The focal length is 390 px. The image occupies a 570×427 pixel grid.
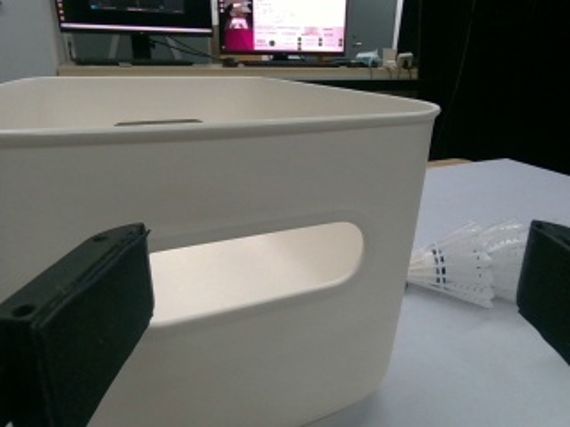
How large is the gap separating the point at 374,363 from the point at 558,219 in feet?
1.204

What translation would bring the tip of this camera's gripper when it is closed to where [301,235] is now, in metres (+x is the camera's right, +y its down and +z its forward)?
(0.001, 0.011, 0.185)

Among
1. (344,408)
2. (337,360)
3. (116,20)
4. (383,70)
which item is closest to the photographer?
(337,360)

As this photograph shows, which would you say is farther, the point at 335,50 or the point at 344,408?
the point at 335,50

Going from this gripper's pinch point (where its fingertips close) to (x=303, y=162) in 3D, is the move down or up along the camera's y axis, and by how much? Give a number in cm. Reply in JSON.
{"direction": "up", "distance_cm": 2.2}

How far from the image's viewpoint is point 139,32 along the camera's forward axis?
1.553m

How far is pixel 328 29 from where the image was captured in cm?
178.8

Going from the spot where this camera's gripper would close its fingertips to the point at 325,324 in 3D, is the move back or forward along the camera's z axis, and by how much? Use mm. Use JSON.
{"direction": "forward", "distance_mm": 43}

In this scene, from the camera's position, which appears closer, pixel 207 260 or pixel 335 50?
pixel 207 260

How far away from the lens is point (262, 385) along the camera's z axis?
15.3cm

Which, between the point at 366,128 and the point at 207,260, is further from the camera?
the point at 207,260

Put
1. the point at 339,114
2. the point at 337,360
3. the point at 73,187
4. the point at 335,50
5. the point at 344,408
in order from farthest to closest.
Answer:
the point at 335,50
the point at 339,114
the point at 344,408
the point at 337,360
the point at 73,187

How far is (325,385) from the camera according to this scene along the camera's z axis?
17.0 cm

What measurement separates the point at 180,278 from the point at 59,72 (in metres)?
1.220

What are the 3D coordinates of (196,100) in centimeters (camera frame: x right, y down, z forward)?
(-7.9, -10.1, 34.5)

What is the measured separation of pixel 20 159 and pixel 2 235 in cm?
2.2

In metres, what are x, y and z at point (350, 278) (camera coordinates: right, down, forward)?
(0.026, 0.025, 0.151)

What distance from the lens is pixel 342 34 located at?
71.35 inches

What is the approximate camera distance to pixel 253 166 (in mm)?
115

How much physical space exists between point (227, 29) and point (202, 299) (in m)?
1.690

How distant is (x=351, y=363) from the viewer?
6.79 inches

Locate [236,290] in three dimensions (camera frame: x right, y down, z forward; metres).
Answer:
(-0.035, 0.056, 0.279)

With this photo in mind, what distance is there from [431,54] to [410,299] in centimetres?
143.0

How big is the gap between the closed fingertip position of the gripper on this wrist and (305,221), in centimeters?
1.9

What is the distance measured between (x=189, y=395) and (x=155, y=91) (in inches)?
10.49

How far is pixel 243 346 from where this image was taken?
0.141 m

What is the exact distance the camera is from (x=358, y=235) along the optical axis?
0.223m
